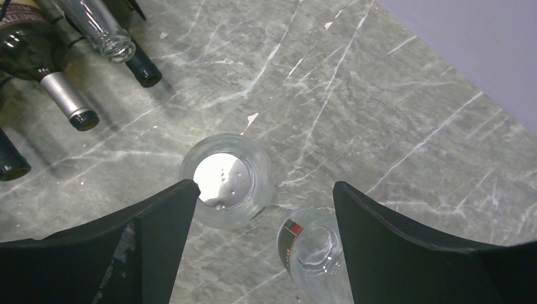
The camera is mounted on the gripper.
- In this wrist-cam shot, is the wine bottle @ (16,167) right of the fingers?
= No
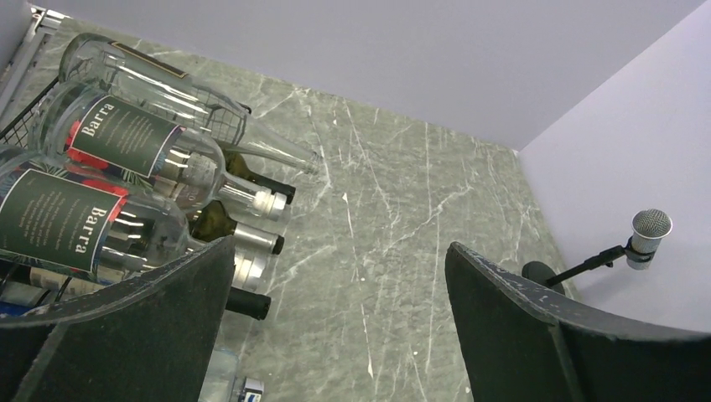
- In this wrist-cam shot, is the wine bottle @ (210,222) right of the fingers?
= No
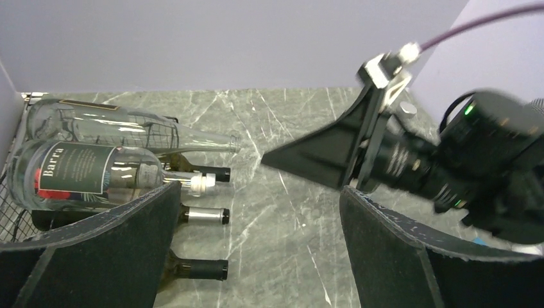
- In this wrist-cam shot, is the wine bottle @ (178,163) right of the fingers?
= No
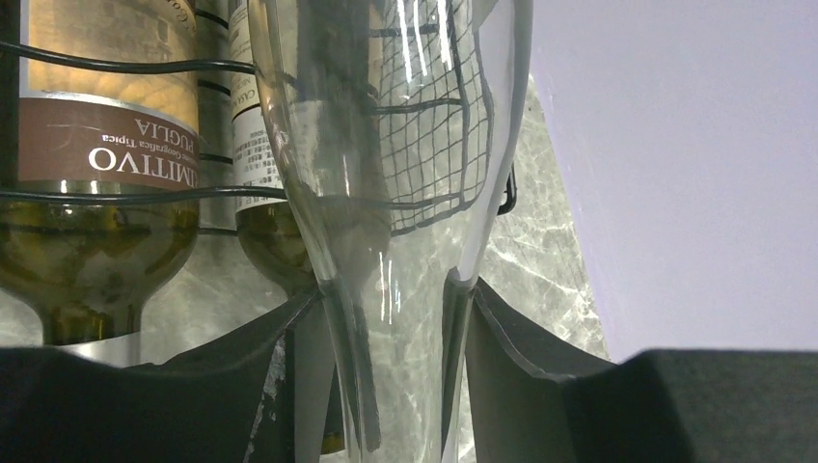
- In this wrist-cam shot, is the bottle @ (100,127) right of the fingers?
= No
